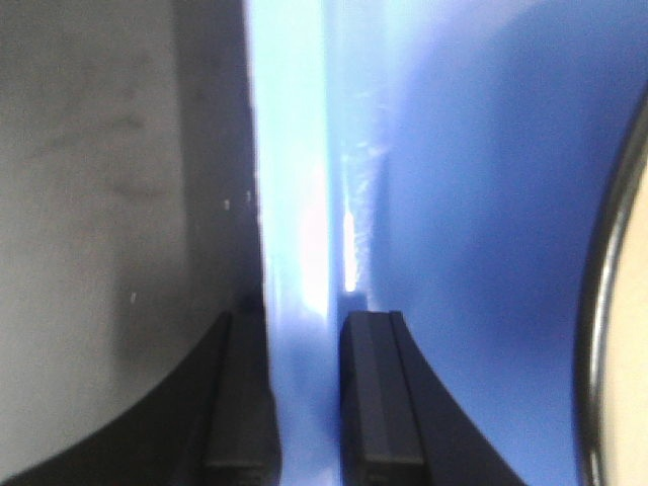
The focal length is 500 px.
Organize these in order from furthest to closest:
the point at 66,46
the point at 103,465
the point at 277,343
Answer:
1. the point at 66,46
2. the point at 277,343
3. the point at 103,465

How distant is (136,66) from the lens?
0.408 ft

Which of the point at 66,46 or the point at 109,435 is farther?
the point at 66,46

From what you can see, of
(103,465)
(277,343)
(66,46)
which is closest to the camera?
(103,465)

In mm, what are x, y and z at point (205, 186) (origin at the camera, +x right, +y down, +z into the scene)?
(-27, -9, 124)

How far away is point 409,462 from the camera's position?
7.0 cm

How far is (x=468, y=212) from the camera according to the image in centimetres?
13.4

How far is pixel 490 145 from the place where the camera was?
5.21 inches

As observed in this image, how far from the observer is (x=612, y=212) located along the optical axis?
7.7 centimetres

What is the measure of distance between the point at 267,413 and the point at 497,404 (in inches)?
3.26

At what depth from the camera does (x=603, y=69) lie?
0.13 m

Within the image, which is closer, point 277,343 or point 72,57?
point 277,343

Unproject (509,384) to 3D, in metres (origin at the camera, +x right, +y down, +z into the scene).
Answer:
(0.054, 0.045, 0.139)

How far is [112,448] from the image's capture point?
6.7 cm

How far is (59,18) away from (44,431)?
0.10 meters

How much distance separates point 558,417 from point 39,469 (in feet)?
0.43

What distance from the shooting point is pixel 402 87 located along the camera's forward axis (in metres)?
0.13

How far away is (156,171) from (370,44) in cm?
6.2

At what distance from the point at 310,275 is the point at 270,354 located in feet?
0.06

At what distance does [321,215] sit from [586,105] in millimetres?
81

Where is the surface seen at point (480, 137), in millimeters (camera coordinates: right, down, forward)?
(44, -22, 132)

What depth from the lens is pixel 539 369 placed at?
13.9 cm

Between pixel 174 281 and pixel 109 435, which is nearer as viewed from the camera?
pixel 109 435
